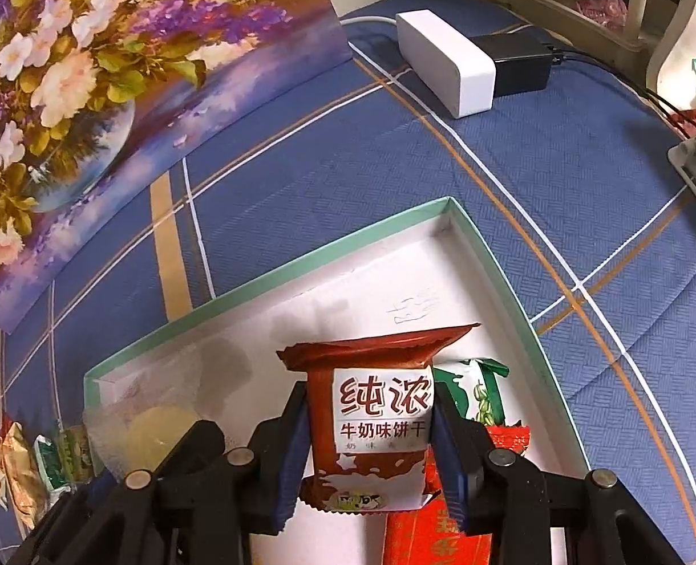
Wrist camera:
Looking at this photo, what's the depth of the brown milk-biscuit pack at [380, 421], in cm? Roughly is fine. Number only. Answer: 10
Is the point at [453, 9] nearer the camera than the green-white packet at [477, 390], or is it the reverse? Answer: green-white packet at [477, 390]
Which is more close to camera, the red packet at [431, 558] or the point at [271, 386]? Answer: red packet at [431, 558]
